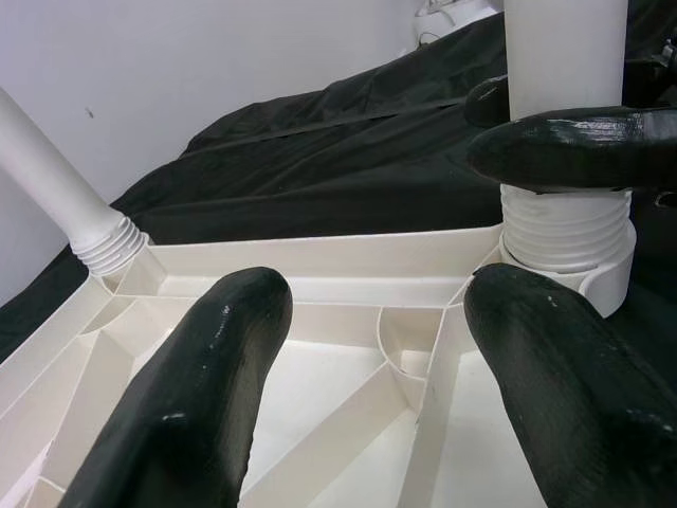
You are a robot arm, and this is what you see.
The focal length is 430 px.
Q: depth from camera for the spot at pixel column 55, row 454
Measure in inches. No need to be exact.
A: 9 in
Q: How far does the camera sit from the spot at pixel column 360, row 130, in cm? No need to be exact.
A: 45 cm
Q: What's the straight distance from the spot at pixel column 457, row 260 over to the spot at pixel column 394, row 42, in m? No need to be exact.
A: 0.74 m
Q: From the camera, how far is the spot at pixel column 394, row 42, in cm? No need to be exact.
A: 84 cm
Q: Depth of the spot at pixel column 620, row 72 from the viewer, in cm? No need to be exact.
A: 16 cm
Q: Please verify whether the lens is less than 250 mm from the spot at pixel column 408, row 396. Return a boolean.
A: true
